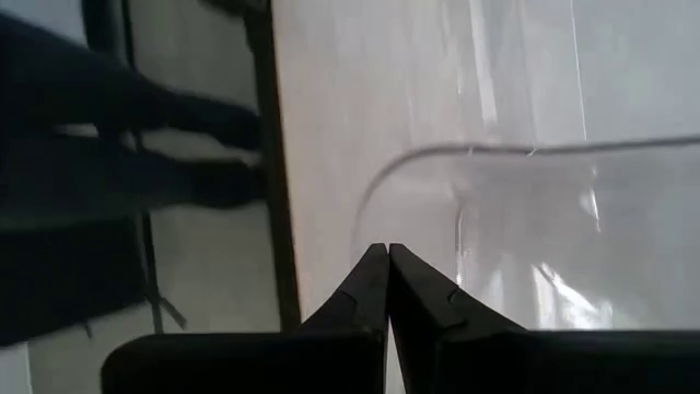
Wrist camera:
Looking through the camera, the spot at (487,109) is about 0.197 meters away.
Of the spot at (105,35) and the spot at (501,34), the shallower in depth is the spot at (501,34).
The depth gap between the spot at (290,25) and the farther spot at (223,314) is 1.220 meters.
The spot at (618,226) appears at a camera distance of 0.172 meters.
Measured in 3D, the distance from the spot at (487,109) to the spot at (223,314) is 1.522 meters.
The range from the camera to the spot at (223,284) is 1.466 meters.
distance from the spot at (105,35) to the spot at (501,34) is roughly 1.998 meters
The segment joining the spot at (618,226) and the spot at (223,284) has a length of 1.499 meters.
